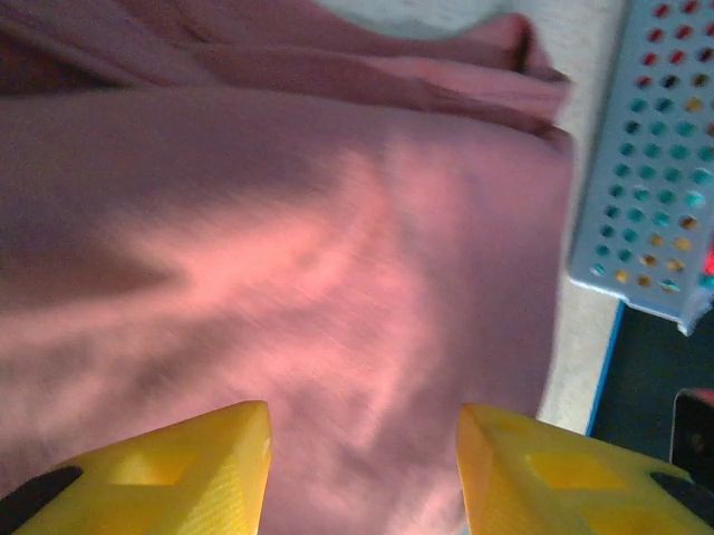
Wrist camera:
> Estimate how far from the lens the spot at (137, 206) is.
1) 0.150 meters 2) 0.100 meters
2) 0.100 meters
> Can you tell how far the white perforated basket @ (653, 167) is from the camera?
1) 0.290 meters 2) 0.204 meters 3) 0.143 meters
1) 0.290 meters
> Is the spot at (590, 441) set back farther from the camera than the spot at (146, 318)?
1) No 2) Yes
1) No
> At what distance from the camera does the spot at (596, 227) appear?
1) 0.660 meters 2) 0.320 meters
2) 0.320 meters
